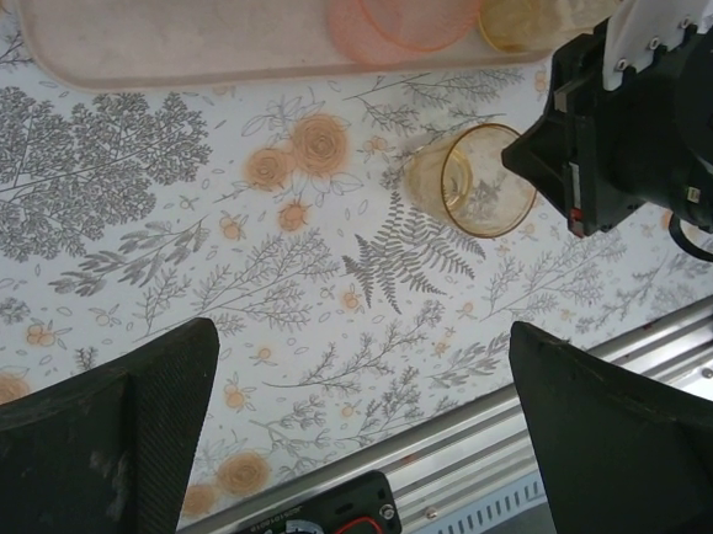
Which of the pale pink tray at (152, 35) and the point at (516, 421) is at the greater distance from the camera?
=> The point at (516, 421).
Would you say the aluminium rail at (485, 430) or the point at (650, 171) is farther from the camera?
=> The aluminium rail at (485, 430).
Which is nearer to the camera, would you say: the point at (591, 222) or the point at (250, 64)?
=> The point at (591, 222).
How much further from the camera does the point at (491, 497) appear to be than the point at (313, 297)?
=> ~10 cm.
